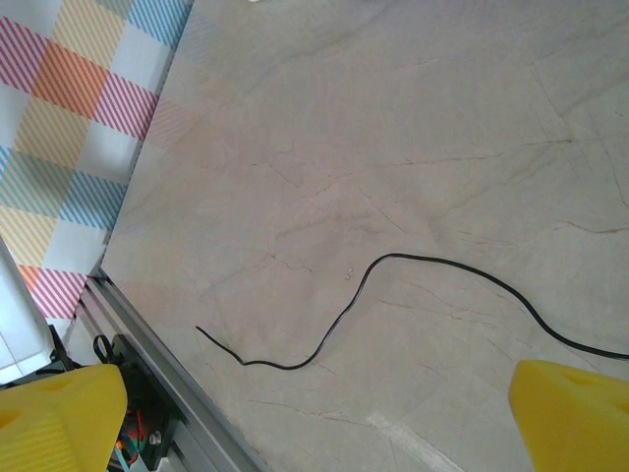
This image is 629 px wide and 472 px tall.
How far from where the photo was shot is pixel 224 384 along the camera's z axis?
0.358m

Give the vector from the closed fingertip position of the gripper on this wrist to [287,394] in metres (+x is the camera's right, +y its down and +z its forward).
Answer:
(-0.019, 0.088, 0.209)

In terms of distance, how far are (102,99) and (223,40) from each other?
0.257m

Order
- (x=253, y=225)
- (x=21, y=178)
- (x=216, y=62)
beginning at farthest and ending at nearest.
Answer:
(x=21, y=178) → (x=216, y=62) → (x=253, y=225)

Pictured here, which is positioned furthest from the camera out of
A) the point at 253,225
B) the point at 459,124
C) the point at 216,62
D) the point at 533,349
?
the point at 216,62

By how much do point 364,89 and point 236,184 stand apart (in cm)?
17.4

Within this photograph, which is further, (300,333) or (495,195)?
(300,333)

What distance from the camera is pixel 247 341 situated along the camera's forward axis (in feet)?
1.148

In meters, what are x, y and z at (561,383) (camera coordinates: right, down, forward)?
(0.051, 0.029, 0.077)

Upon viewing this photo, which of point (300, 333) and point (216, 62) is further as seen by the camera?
point (216, 62)

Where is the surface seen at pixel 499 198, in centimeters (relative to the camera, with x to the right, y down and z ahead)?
(11.1, -2.3, 22.5)

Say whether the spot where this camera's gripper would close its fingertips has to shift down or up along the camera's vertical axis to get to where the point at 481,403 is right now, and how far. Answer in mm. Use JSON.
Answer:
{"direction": "down", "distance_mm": 54}

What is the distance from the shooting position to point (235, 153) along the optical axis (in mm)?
439

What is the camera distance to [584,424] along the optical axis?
0.229 ft

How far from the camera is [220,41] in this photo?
1.770 ft

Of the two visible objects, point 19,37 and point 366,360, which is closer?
point 366,360

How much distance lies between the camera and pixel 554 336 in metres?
0.185

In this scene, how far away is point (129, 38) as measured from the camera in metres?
0.647

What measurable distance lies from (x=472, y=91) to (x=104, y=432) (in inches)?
10.47

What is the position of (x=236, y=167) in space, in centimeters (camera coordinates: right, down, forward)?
(-8.2, -7.8, 43.1)

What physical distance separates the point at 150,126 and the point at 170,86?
0.076 metres

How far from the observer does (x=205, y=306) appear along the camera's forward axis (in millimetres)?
409

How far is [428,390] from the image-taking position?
0.744 feet

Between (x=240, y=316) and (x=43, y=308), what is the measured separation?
49.5cm

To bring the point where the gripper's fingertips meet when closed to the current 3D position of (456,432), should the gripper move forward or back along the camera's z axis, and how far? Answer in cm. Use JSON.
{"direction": "forward", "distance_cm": 11.9}

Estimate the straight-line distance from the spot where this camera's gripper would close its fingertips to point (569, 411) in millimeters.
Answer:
52

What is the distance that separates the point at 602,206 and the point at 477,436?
13.5cm
